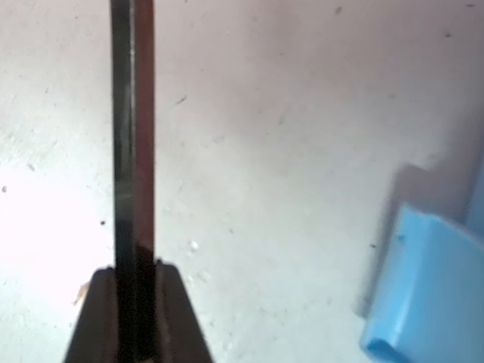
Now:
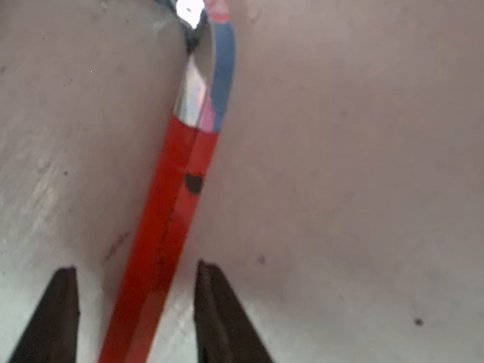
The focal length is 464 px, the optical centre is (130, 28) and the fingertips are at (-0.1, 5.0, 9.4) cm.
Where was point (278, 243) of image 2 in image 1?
[14, 176]
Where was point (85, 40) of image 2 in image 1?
out of view
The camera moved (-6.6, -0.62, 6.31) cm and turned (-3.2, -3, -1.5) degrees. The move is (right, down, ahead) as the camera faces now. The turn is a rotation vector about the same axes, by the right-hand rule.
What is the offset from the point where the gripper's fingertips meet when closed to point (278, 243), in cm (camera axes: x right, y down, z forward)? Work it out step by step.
In image 1: (14, 176)
Lens distortion: small
With the camera's turn undone = (14, 176) rotated by (3.2, 3, 1.5) degrees = (38, 144)
Parallax in x = 38 − 278 = -240 px
Pixels from centre = 38 − 130 = -92 px
Depth = (focal length × move right − pixels from centre × move ahead) / parallax = (464 × (-6.6) − (-92) × 6.31) / (-240) = (-3062.4 − (-580.52)) / (-240) = -2481.88 / (-240) = 10.3 cm
Right of the camera ≈ 3.3 cm
Down from the camera ≈ 4.5 cm
From the fingertips = (right, down, depth) − fingertips = (3.3, 4.5, 10.3) − (-0.1, 5.0, 9.4) = (3.4, -0.5, 0.9) cm
Between the fingers? maybe
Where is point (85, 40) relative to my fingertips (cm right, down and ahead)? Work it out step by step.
In image 1: out of view, so can't triangulate
Depth by eye ≈ 10.2 cm
Right of the camera = (x − centre x) × depth / focal length = (85 − 130) × 10.2 / 464 = -1.0 cm
Down from the camera = (y − centre y) × depth / focal length = (40 − 28) × 10.2 / 464 = 0.3 cm
From the fingertips = (right, down, depth) − fingertips = (-1.0, 0.3, 10.2) − (-0.1, 5.0, 9.4) = (-0.9, -4.7, 0.8) cm
Between the fingers? no
